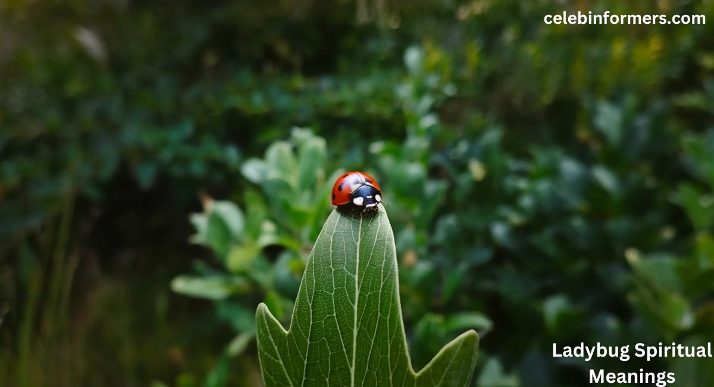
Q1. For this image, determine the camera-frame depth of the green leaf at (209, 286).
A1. Estimated at 12.8 cm.

